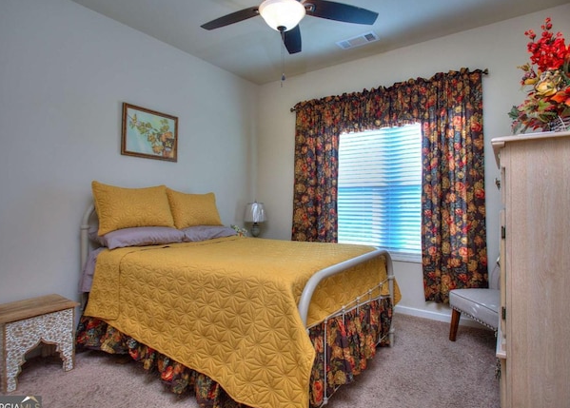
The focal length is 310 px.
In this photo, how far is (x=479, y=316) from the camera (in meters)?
2.28

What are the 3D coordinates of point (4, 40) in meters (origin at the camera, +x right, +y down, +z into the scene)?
(-1.95, -1.14, 2.13)

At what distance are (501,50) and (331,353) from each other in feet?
9.60

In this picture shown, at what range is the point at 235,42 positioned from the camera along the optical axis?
313 cm

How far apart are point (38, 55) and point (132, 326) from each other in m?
2.10

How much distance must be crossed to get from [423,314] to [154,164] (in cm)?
307

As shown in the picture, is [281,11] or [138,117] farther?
[138,117]

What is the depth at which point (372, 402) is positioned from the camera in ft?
5.89

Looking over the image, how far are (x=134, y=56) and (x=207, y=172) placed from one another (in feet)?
4.50

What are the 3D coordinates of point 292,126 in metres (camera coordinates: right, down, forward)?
(0.10, -1.00, 4.04)

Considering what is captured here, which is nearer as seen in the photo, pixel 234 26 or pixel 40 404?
pixel 40 404

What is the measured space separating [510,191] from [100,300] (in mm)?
2537

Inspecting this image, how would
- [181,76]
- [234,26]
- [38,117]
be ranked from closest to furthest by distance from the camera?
1. [38,117]
2. [234,26]
3. [181,76]

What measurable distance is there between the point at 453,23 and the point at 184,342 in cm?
334

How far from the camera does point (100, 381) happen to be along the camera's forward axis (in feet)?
6.50

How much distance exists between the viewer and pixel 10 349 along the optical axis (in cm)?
185

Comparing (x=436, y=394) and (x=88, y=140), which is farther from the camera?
(x=88, y=140)

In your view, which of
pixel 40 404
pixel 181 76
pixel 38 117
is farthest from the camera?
pixel 181 76

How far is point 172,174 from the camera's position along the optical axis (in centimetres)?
327

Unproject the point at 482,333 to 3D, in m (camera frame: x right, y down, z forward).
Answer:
(1.72, 1.13, 2.77)

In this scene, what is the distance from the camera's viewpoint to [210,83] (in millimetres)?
3690

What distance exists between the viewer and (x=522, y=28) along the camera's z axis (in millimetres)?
2692

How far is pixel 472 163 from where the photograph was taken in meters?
2.86
